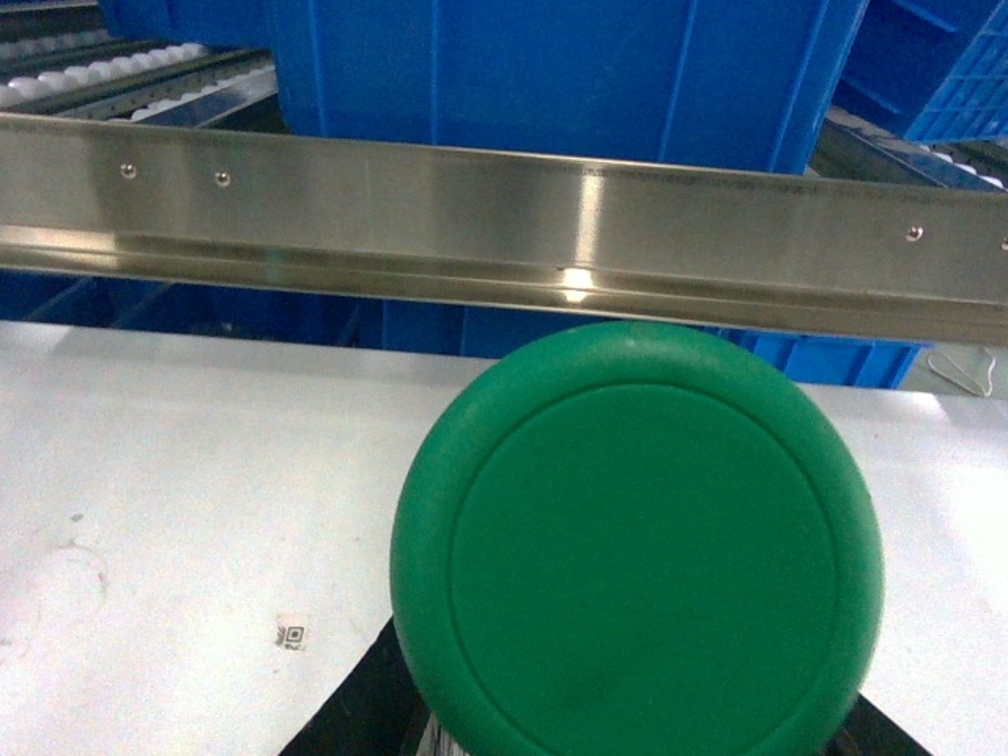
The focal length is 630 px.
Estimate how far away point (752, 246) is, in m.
0.369
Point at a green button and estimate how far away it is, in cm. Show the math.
Position in the image: (638, 544)
Edges: (392, 538), (879, 538)
Size in the image = 879 - 392 = 487 px
Real size: about 5.1 cm
Depth = focal length * real size / size in the image = 630 * 5.1 / 487 = 6.6 cm
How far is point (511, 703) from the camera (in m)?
0.064
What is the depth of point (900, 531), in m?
0.409
